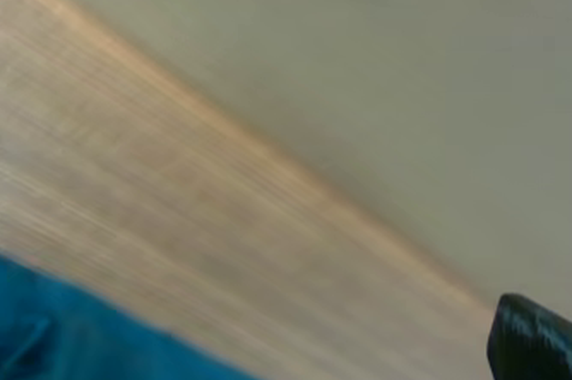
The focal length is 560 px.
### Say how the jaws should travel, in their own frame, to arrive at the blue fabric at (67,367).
left 6.6cm, down 12.1cm and forward 9.3cm

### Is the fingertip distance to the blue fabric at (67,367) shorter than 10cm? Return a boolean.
false

